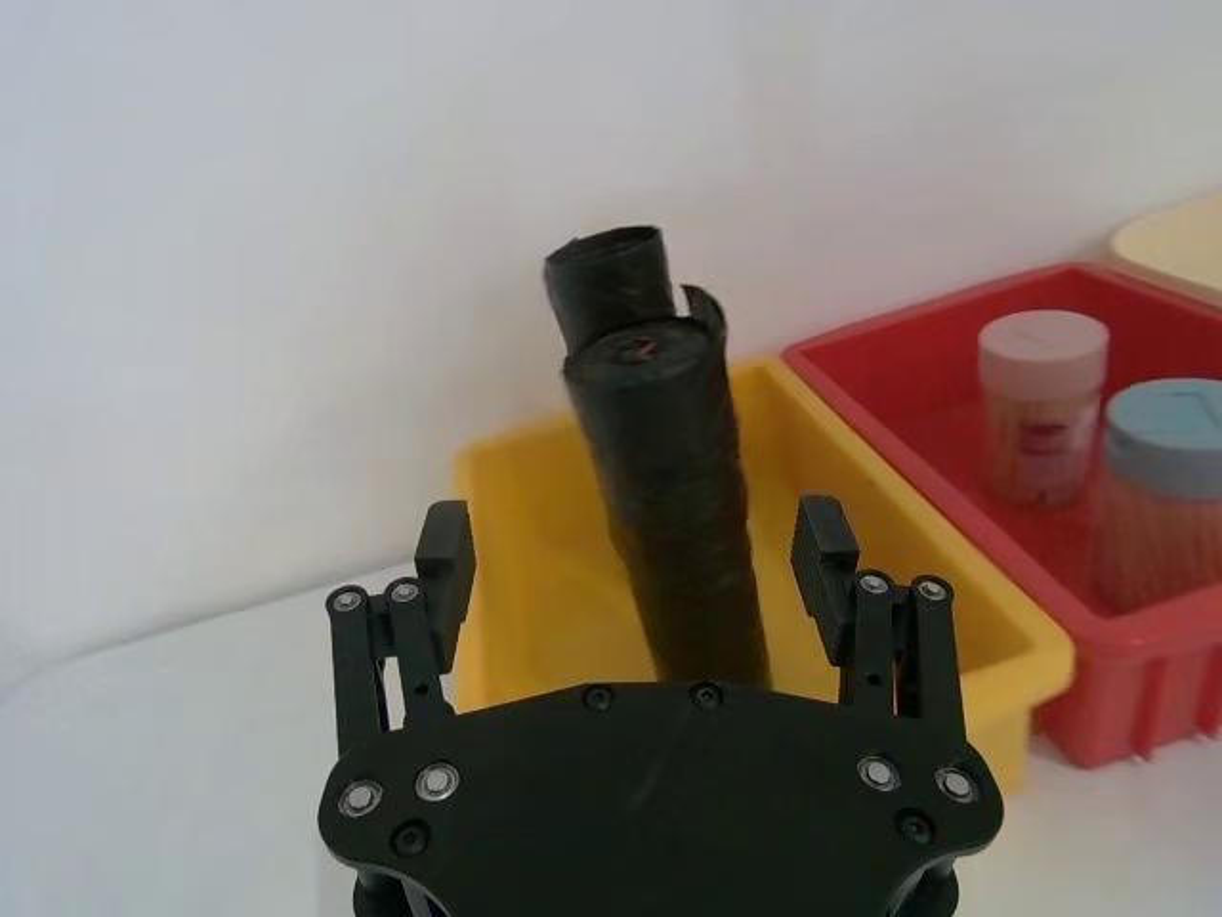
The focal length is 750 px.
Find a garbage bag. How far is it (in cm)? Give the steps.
Position in the image: (671, 499)
Opposite edges: (605, 501), (745, 483)
Size in pixels = sqrt((745 - 605)^2 + (501 - 483)^2) = 141 px
Real size ≈ 4.3 cm
Distance from the camera = focal length * real size / size in pixels = 750 * 4.3 / 141 = 22.9 cm
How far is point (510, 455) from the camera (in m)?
0.406
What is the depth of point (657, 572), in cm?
23.6
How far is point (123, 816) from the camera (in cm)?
35.7
